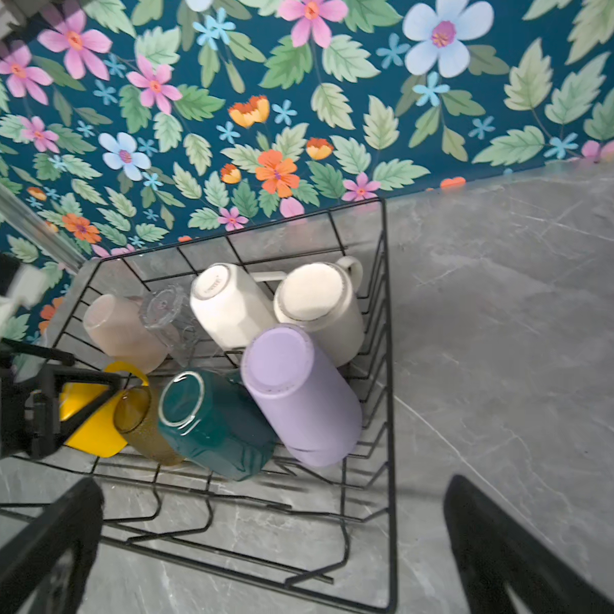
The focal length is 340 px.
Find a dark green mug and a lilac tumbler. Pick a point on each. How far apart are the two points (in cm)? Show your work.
Dark green mug: at (214, 427), depth ≈ 29.8 cm
Lilac tumbler: at (306, 399), depth ≈ 26.1 cm
Gap across the image ≈ 8.2 cm
Depth gap = 29.8 - 26.1 = 3.7 cm
Straight-line distance = √(gap across the image² + depth gap²) = √(8.2² + 3.7²) = 9.0 cm
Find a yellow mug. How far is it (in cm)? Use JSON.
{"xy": [94, 438], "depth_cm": 40.2}
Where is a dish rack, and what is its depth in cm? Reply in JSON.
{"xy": [309, 542], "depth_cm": 32.5}
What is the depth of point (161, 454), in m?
0.39
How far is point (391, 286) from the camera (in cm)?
43.9
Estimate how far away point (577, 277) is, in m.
0.35
